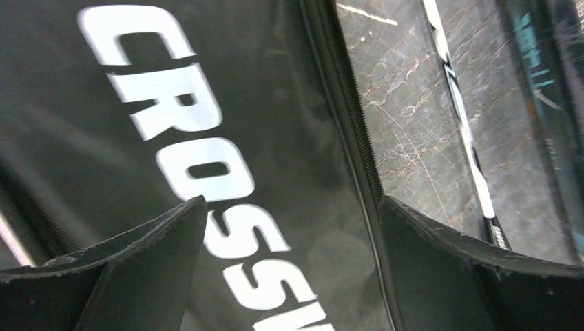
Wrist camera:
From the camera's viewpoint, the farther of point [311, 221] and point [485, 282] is point [311, 221].
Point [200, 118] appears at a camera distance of 0.180 m.
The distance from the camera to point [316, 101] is 0.202 m.
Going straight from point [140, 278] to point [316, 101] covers 0.152 m.
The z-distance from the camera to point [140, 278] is 0.085 m.
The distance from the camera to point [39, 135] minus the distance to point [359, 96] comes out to -0.049 m.
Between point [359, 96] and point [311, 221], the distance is 0.095 m.
